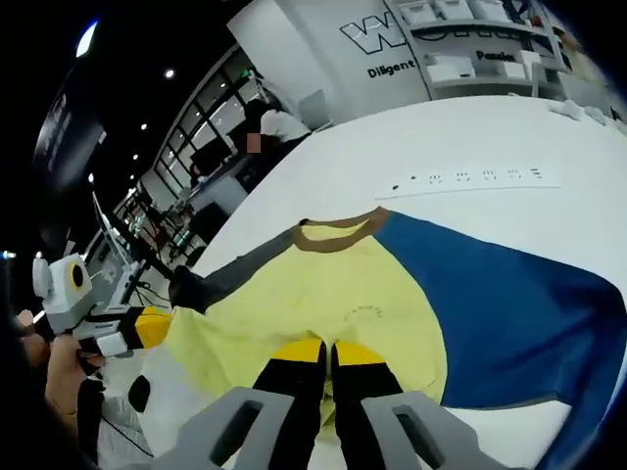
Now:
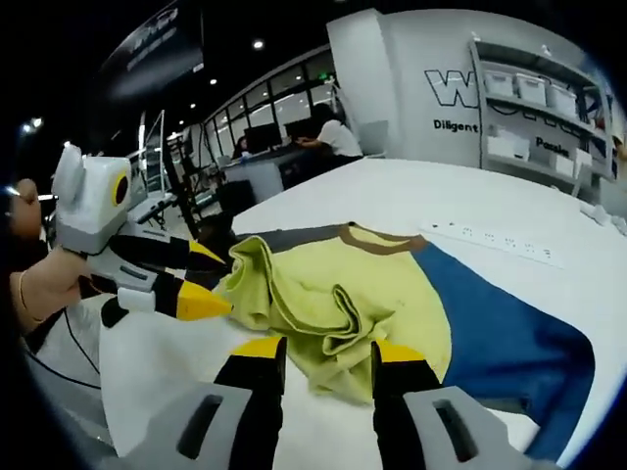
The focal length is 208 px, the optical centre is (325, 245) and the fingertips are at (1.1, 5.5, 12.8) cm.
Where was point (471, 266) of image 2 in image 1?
[450, 225]
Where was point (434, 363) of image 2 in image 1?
[428, 380]
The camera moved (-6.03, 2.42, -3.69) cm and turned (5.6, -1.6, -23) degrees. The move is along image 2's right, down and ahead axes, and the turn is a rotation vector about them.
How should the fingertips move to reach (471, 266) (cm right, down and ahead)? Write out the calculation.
Same point in image 1: (450, 225)
Lens distortion: noticeable, but triangulation still works here
Without the rotation = (450, 225) rotated by (-5.6, 1.6, 23) degrees = (453, 297)
Disparity in y = 297 - 266 = 31 px
Pixels from centre = 297 - 245 = 52 px
Depth = (focal length · move down - pixels from centre · move ahead) / disparity = (208 · 2.42 - 52 · (-3.69)) / 31 = (503.36 - (-191.88)) / 31 = 695.24 / 31 = 22.4 cm
Right of the camera ≈ 19.4 cm
Down from the camera ≈ 2.8 cm
From the fingertips = (right, down, depth) - fingertips = (19.4, 2.8, 22.4) - (1.1, 5.5, 12.8) = (18.3, -2.7, 9.6) cm
Between the fingers? no
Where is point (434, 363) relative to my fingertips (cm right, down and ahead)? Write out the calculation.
Same point in image 1: (428, 380)
Lens distortion: too large to triangulate
Depth by eye ≈ 13.4 cm
Right of the camera ≈ 9.1 cm
Down from the camera ≈ 9.8 cm
From the fingertips = (right, down, depth) - fingertips = (9.1, 9.8, 13.4) - (1.1, 5.5, 12.8) = (8.0, 4.3, 0.6) cm
Between the fingers? no
